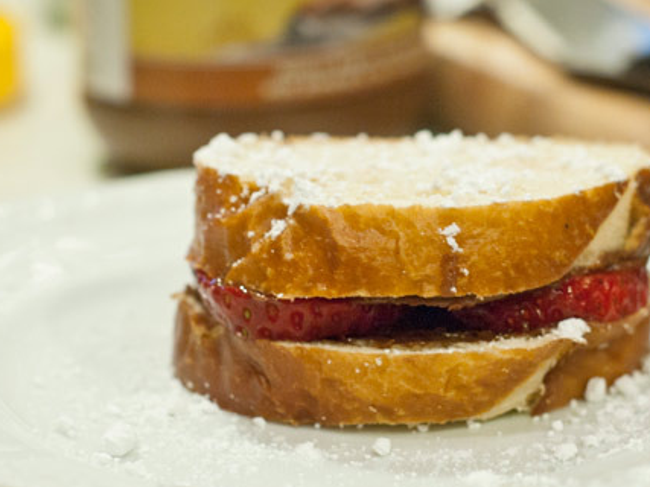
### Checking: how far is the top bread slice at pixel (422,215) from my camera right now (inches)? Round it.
14 inches

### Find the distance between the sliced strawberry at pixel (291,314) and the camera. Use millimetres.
357 millimetres

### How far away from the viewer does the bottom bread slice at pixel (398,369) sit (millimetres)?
356 millimetres

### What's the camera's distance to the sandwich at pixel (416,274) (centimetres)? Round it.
35 centimetres

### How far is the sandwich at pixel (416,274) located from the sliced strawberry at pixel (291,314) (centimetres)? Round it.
3 centimetres

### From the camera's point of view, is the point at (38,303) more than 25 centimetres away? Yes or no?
yes

